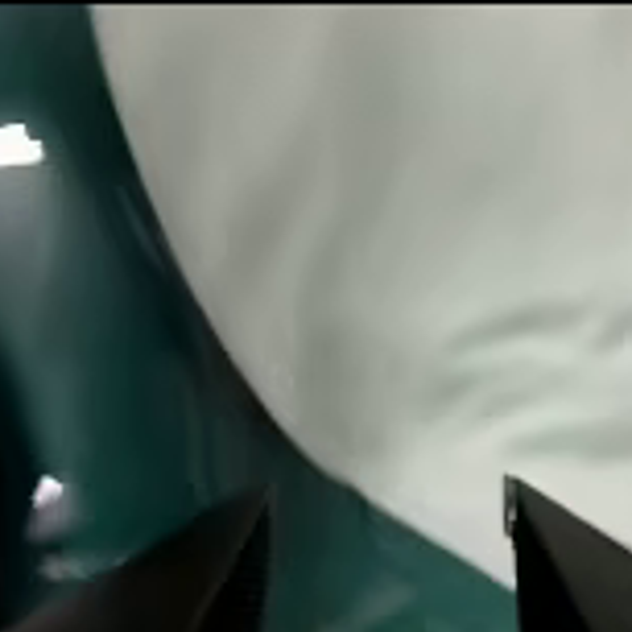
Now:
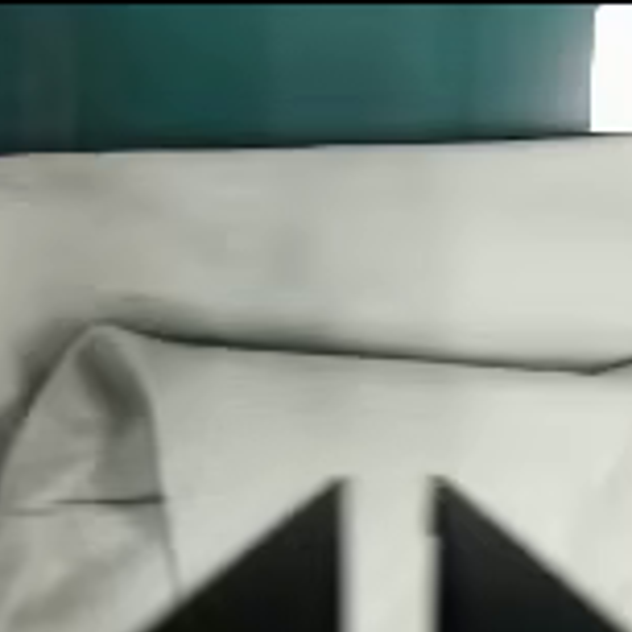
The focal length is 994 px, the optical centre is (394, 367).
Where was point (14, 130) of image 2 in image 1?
out of view
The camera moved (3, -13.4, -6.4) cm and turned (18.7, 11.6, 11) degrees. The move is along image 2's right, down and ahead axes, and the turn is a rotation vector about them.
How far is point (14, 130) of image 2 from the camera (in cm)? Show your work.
In image 1: out of view, so can't triangulate
Estimated depth ≈ 24.1 cm
